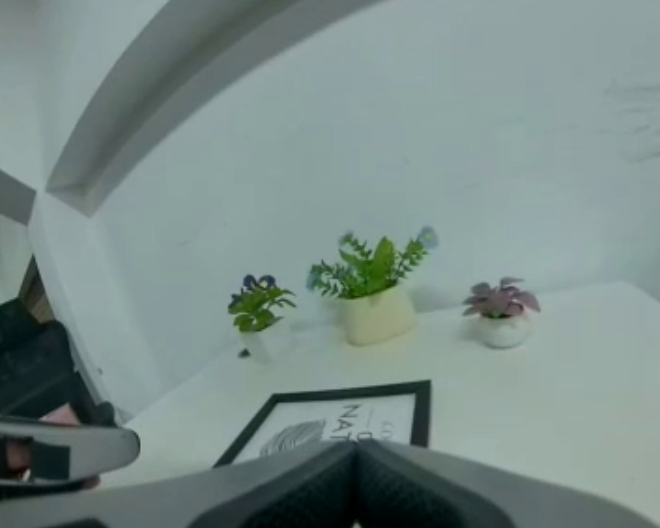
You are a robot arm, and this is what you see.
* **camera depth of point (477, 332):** 14 inches.
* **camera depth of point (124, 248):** 36 inches.
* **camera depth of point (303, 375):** 16 inches.
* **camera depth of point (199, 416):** 14 inches.
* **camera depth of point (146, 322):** 38 inches.
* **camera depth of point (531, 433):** 6 inches.
